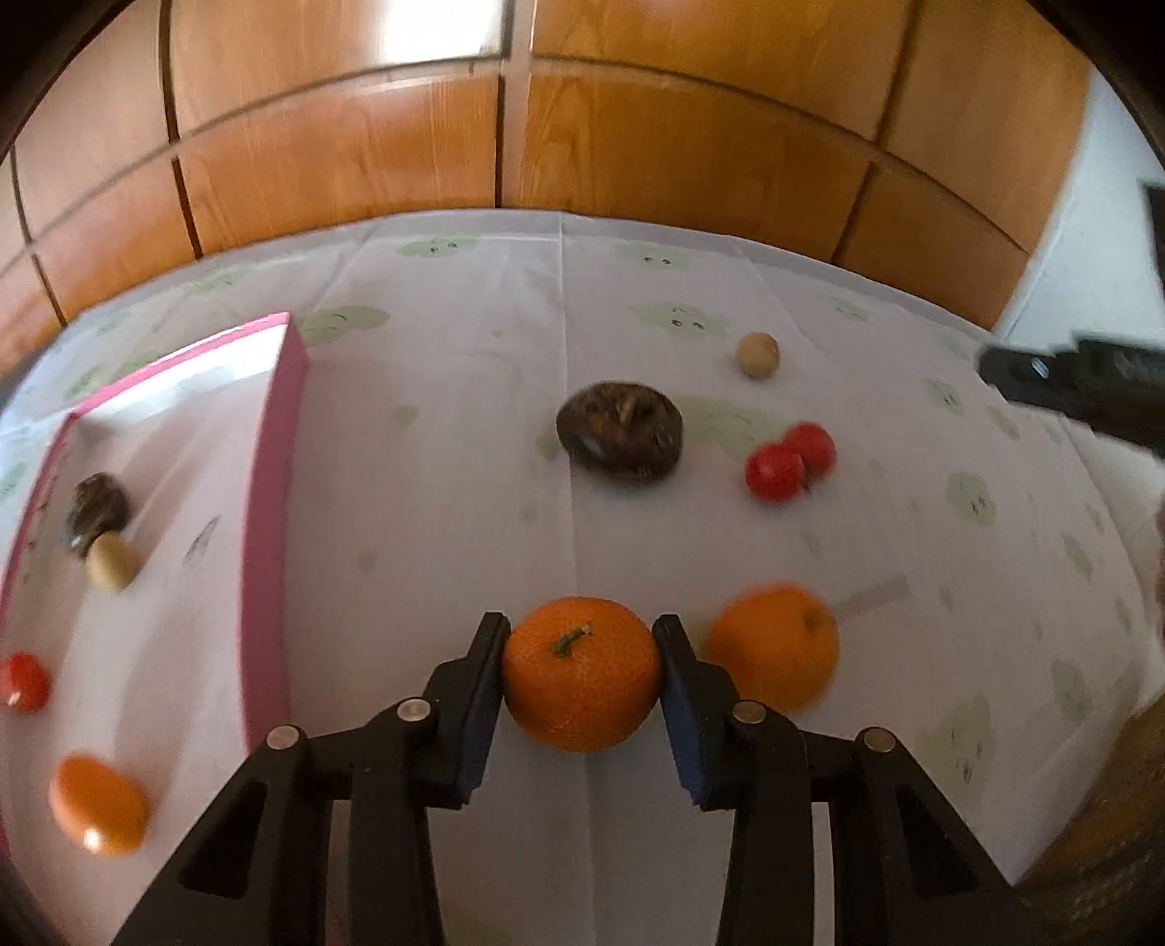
To pass between the orange oval fruit at <580, 665> and the tan ball at <758, 353> without going around either, which side of the orange oval fruit at <580, 665> should the fingers skim past, left or right? Answer: right
If each half of the frame held a separate inventory, which half's inventory, right or left, would contain the tan ball at <758, 353>? Answer: right
Towing the orange oval fruit at <580, 665> and the tan ball at <758, 353> away from the lens together, is the tan ball at <758, 353> the trailing one? Answer: no
To crop the orange oval fruit at <580, 665> out of the photo while keeping the tan ball at <758, 353>, which edge should you trim from: bottom or top? Answer: bottom
If the camera's near clipping plane were pushed steadily outward, which of the dark brown fruit at <620, 428> or the orange oval fruit at <580, 665> would get clipped first? Answer: the orange oval fruit
